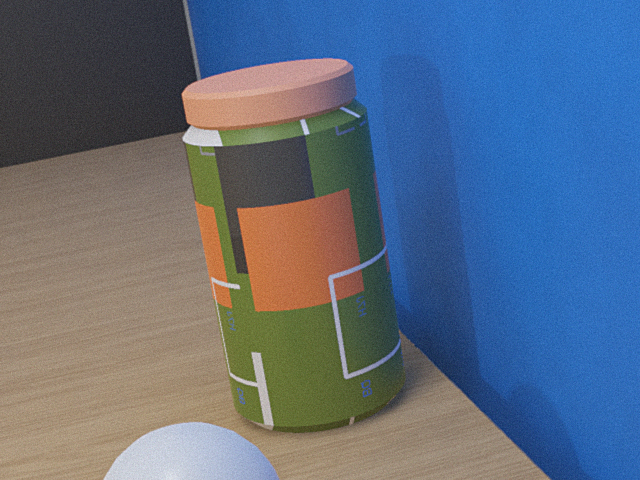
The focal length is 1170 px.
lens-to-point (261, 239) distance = 18.2 inches
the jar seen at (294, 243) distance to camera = 18.2 inches
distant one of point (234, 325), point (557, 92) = point (234, 325)
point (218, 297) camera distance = 19.3 inches
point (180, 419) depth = 20.7 inches
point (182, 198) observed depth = 37.1 inches
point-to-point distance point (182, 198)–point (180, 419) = 17.1 inches
